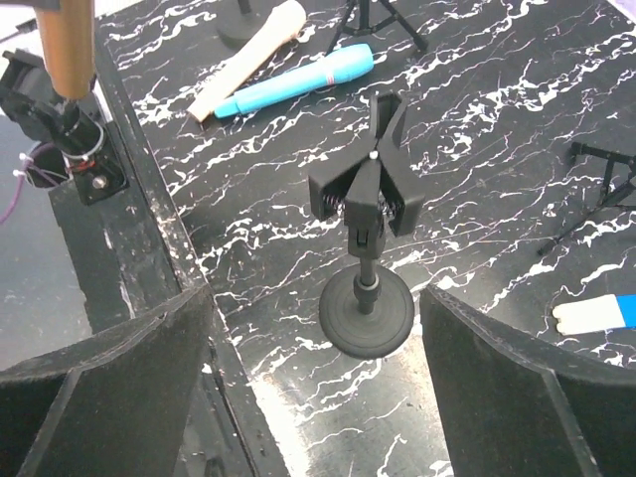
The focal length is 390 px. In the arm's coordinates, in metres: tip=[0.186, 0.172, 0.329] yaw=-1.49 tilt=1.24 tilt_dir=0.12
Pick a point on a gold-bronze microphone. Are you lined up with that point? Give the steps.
Gold-bronze microphone: pixel (67, 29)
Going straight down, the gripper lands at: (348, 361)
Offset right in the picture: about -0.160 m
Offset up in the picture: about 0.173 m
Picture right, in the arm's axes = (cos(yaw), sin(yaw)) = (cos(-1.49), sin(-1.49)) = (0.081, -0.997)
Picture up, in the arm's axes = (-sin(yaw), cos(yaw)) = (0.997, 0.081)
Move = offset right * picture right + offset up * picture up = -0.160 * (0.081, -0.997) + 0.173 * (0.997, 0.081) = (0.160, 0.174) m
New position = tip + move = (0.186, 0.172) + (0.160, 0.174) = (0.346, 0.346) m
Length of the move = sqrt(0.160^2 + 0.174^2) = 0.236 m
Lined up (within 0.02 m)? 0.236 >= 0.02, so no
